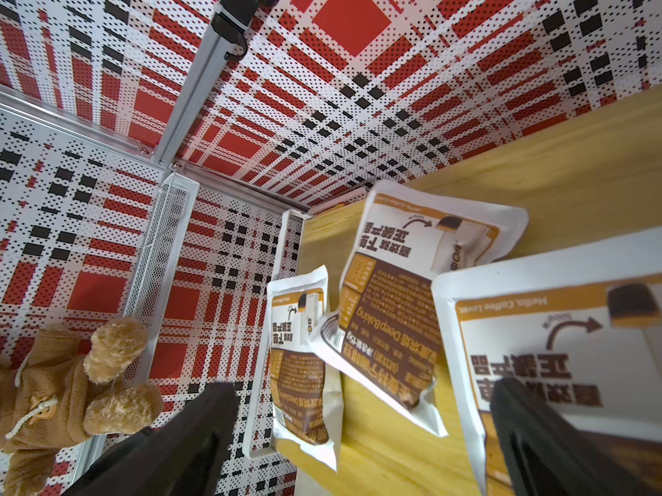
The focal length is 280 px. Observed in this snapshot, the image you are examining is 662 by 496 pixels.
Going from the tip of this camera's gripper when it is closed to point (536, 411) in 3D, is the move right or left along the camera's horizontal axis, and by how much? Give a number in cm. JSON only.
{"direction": "right", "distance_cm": 4.7}

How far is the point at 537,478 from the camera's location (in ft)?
0.242

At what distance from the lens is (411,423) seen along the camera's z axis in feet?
0.499

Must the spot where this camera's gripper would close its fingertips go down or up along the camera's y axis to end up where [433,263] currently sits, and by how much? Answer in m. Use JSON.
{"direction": "up", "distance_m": 0.042}

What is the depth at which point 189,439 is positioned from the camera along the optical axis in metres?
0.082

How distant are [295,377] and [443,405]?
101 millimetres

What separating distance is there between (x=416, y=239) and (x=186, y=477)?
131mm

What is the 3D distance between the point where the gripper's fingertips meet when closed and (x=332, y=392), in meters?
0.103

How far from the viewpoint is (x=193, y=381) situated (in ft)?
2.241

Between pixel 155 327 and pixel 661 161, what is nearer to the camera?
pixel 661 161

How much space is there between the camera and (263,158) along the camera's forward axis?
0.654m

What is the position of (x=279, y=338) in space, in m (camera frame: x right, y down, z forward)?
(-0.041, 0.070, 0.238)

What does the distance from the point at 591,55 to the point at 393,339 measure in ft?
1.509

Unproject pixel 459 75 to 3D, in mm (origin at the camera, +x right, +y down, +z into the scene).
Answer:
(190, -238, 386)

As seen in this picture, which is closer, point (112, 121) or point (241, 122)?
point (241, 122)

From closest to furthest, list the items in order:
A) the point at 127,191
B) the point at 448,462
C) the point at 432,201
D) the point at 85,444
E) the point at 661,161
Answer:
the point at 661,161
the point at 448,462
the point at 432,201
the point at 85,444
the point at 127,191

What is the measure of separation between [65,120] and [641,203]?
32.06 inches

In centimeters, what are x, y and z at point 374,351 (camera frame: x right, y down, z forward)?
(2.4, 5.2, 14.8)

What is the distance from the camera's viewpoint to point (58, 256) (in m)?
0.578

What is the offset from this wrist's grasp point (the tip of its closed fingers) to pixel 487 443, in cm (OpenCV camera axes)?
(4.9, 2.0, 0.6)

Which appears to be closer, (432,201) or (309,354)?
(432,201)

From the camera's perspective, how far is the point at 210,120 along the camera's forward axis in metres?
0.545

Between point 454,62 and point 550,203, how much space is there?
0.338 meters

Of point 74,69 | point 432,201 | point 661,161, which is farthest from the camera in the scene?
point 74,69

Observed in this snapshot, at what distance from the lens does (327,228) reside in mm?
267

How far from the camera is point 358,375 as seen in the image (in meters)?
0.153

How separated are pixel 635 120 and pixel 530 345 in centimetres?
10.4
